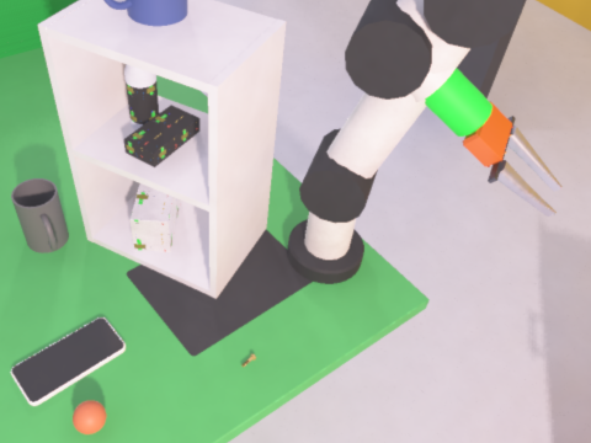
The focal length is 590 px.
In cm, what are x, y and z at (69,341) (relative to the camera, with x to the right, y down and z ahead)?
(-33.5, 17.8, 85.2)

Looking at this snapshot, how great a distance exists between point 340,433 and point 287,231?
829 millimetres

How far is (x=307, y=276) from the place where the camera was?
3.219 feet

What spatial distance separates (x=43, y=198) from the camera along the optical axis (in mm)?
971

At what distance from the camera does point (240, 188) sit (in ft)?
2.809

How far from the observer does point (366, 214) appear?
226.4 centimetres

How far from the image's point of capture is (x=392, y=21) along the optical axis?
65.1 centimetres

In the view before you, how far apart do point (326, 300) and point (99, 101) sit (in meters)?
0.475

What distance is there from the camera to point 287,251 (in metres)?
1.016

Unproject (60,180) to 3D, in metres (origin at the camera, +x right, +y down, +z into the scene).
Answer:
(-0.447, -0.079, 1.096)

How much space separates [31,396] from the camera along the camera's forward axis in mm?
787

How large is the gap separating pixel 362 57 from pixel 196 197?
0.960 feet

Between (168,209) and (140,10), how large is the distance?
0.332 m

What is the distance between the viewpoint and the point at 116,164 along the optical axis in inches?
33.01

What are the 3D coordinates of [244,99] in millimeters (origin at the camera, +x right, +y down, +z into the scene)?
(-65, -156, 743)

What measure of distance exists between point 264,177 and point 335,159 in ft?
0.484

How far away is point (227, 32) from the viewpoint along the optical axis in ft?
2.443

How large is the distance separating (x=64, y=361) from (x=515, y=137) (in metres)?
0.699
